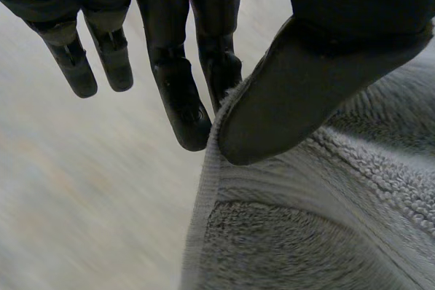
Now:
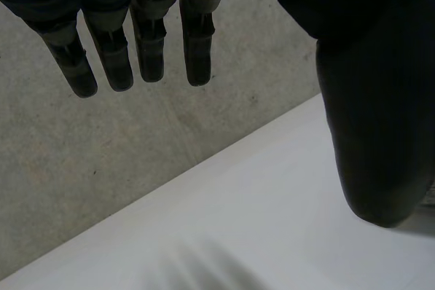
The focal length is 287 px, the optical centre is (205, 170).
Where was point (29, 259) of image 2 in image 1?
out of view
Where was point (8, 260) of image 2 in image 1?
out of view
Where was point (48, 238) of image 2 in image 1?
out of view
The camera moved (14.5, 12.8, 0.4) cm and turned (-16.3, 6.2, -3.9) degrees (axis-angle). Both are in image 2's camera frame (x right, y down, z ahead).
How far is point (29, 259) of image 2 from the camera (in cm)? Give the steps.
Match in image 1: out of view, so can't triangulate
Depth by eye ~ 58.1 cm
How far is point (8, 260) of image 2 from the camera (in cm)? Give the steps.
Match in image 1: out of view, so can't triangulate
Depth by eye ~ 56.9 cm
